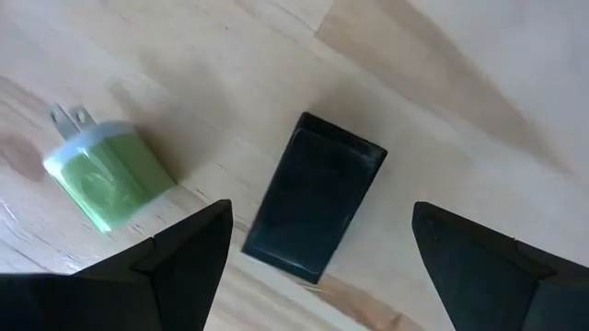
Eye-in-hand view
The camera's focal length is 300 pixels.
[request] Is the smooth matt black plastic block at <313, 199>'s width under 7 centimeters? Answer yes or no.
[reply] yes
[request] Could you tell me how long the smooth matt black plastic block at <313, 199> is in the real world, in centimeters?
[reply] 6.0 centimeters
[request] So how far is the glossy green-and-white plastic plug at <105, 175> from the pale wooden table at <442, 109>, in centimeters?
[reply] 12.9 centimeters
